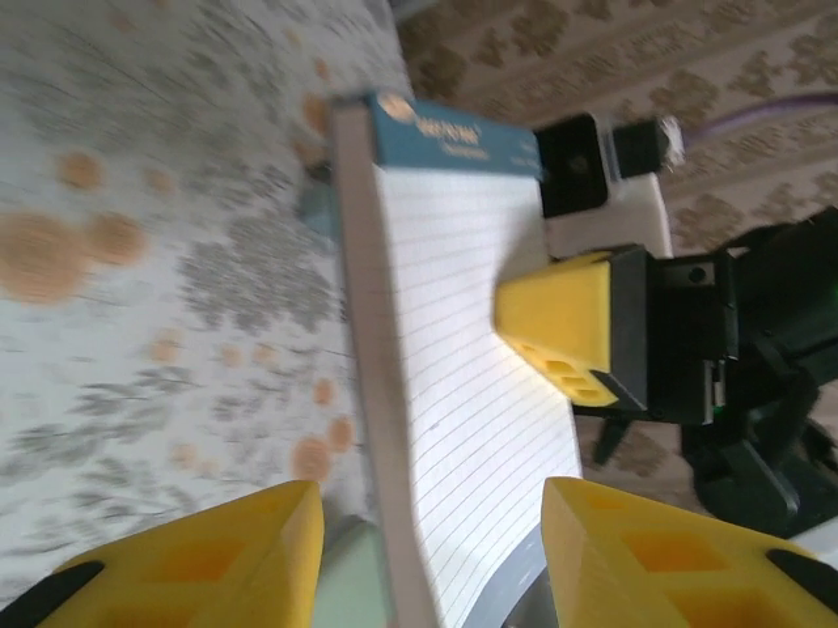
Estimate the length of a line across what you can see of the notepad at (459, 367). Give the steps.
True size ≈ 11.4 cm
Edge pixels: (428, 154), (491, 574)
Apparent size = √((491 - 428)² + (574 - 154)²) = 425 px
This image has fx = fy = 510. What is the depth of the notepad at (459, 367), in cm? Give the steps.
Depth = focal length × true size / apparent size = 510 × 11.4 / 425 = 13.7 cm
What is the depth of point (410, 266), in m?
0.12
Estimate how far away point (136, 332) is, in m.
0.28
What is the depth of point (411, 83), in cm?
71.3
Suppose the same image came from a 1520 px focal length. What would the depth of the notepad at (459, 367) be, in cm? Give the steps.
Depth = focal length × true size / apparent size = 1520 × 11.4 / 425 = 40.8 cm
